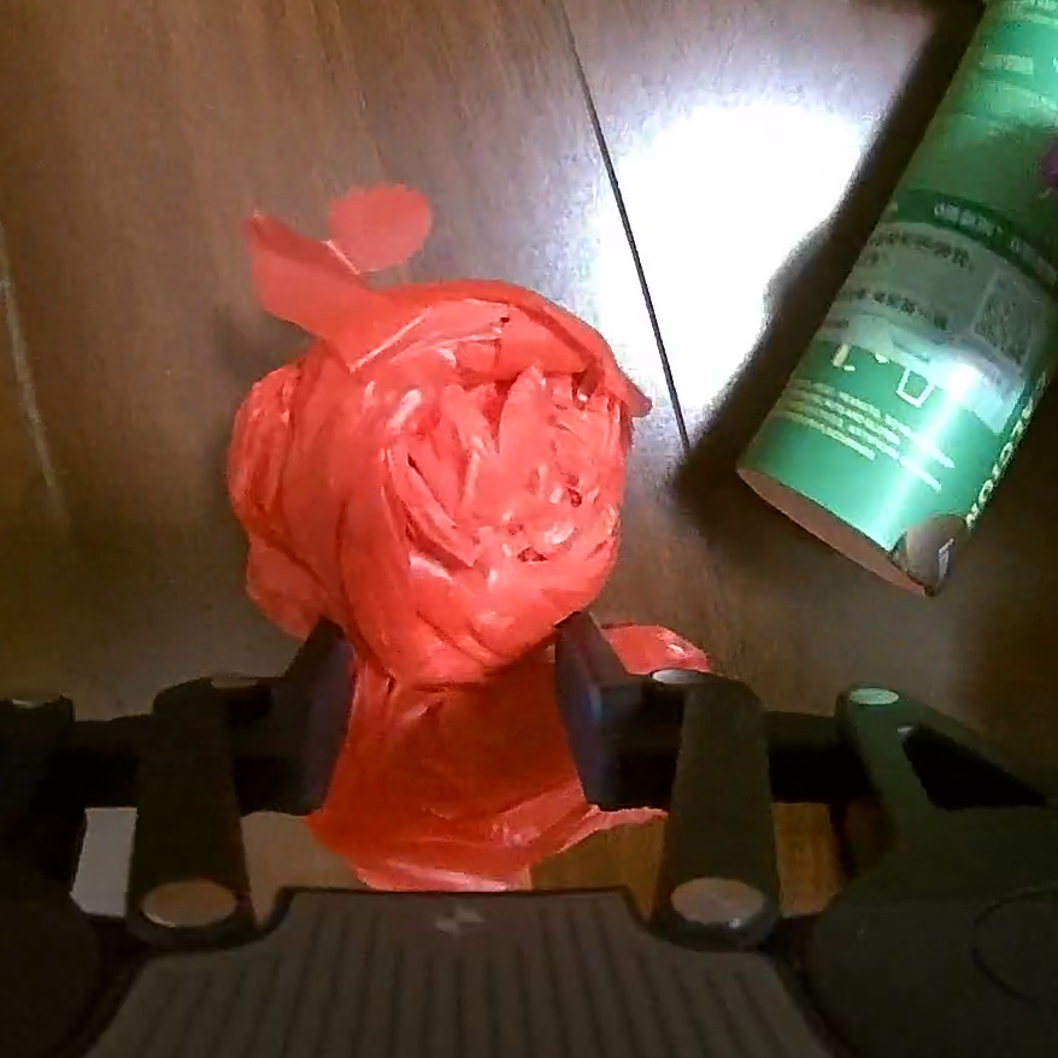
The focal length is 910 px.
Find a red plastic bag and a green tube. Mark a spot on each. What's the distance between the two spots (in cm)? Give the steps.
Red plastic bag: at (427, 475), depth ≈ 12.8 cm
Green tube: at (895, 427), depth ≈ 16.3 cm
Offset across the image ≈ 9.1 cm
Depth offset = 16.3 − 12.8 = 3.5 cm
Distance = √(offset across the image² + depth offset²) = √(9.1² + 3.5²) = 9.7 cm
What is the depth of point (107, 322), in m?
0.187
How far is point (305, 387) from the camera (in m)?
0.134
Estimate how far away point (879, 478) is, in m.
0.162
